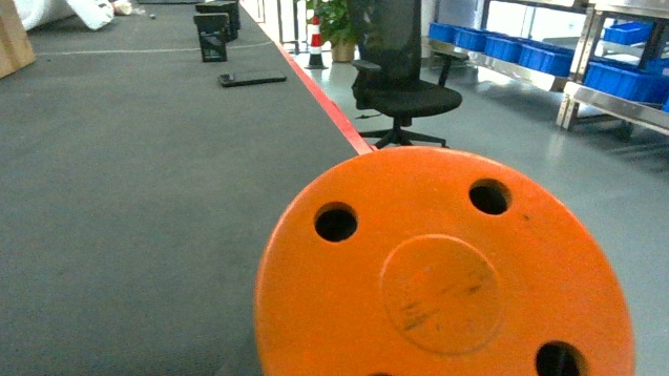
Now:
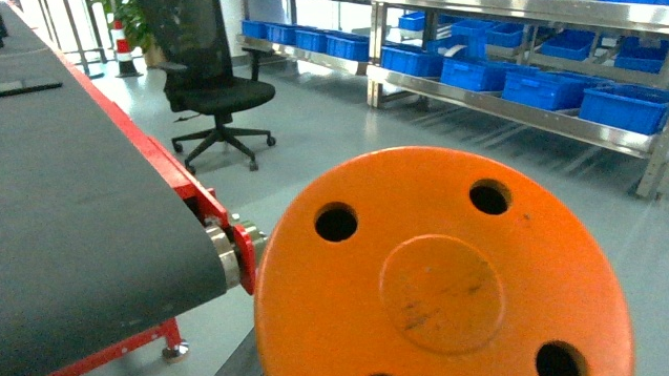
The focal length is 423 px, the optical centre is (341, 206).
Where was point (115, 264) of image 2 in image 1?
hidden
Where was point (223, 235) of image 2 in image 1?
hidden
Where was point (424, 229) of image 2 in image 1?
moved
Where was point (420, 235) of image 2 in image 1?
moved
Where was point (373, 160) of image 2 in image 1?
moved
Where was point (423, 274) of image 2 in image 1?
moved
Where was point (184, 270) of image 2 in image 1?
hidden
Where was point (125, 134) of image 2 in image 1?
[347, 139]
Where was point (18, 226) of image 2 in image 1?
[261, 227]
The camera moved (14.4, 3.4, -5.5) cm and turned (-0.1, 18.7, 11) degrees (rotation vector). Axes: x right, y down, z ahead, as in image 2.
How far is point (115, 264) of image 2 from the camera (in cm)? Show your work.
In image 1: hidden, so can't triangulate
Depth ≈ 45.7 cm
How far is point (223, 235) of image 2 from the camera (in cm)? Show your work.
In image 1: hidden, so can't triangulate
Depth ≈ 51.9 cm
